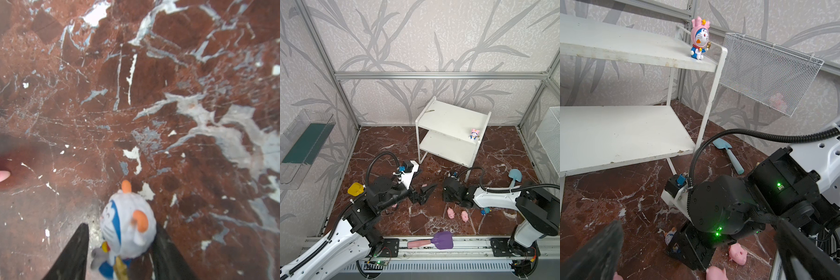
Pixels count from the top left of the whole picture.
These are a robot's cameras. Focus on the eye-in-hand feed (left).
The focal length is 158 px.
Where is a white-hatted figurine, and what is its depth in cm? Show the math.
Pixel: (127, 225)
Opposite edges: (99, 219), (148, 249)
Size in the image = √((148 − 99)² + (249 − 219)²) = 57 px
Real size ≈ 2.8 cm
Depth = focal length × real size / size in the image = 158 × 2.8 / 57 = 7.8 cm
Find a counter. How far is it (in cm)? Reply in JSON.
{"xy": [141, 97], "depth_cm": 10.4}
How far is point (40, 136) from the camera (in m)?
0.128
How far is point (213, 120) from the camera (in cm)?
9.1
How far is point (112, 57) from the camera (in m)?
0.112
